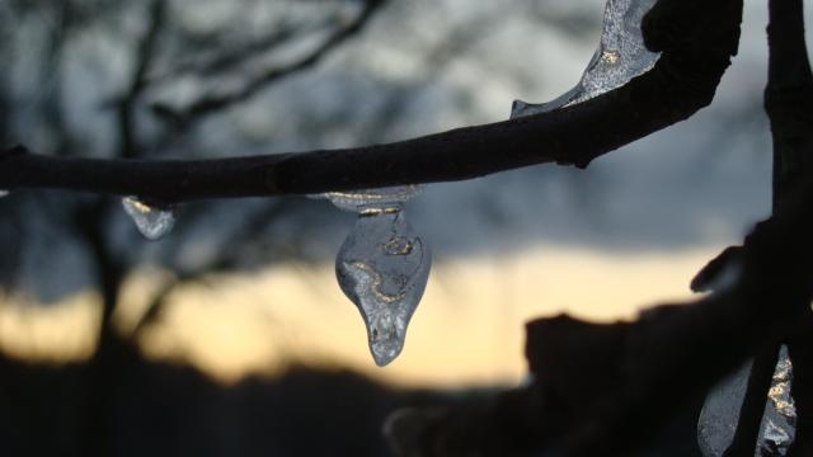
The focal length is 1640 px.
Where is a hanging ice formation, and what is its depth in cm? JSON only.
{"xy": [382, 265], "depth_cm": 23.8}
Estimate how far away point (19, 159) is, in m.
0.208
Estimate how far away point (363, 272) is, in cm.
23.9
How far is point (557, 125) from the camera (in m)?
0.166
